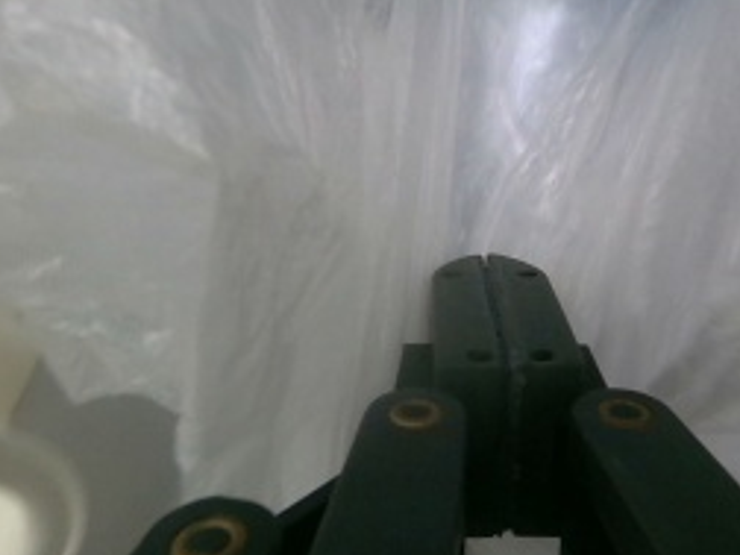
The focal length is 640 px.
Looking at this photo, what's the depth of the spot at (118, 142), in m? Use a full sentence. In this image, the depth of the spot at (118, 142) is roughly 0.122 metres.
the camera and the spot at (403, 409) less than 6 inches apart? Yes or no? Yes
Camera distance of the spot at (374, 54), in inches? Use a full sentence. In camera coordinates, the spot at (374, 54) has a depth of 4.8 inches.
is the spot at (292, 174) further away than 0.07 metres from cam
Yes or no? Yes
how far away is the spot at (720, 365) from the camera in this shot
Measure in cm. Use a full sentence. The spot at (720, 365) appears at a camera distance of 12.5 centimetres.
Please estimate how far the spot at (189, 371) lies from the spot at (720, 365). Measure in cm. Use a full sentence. A straight line from the spot at (189, 371) to the spot at (720, 365) would be 10.4 centimetres long.
